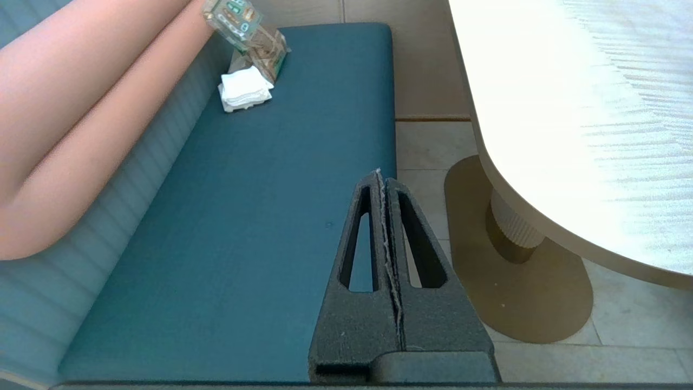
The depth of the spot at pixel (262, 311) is 0.589 m.
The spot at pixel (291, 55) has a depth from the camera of 1.164 m.
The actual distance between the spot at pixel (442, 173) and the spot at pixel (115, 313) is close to 1.206 m.
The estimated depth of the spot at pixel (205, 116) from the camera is 0.966 m.
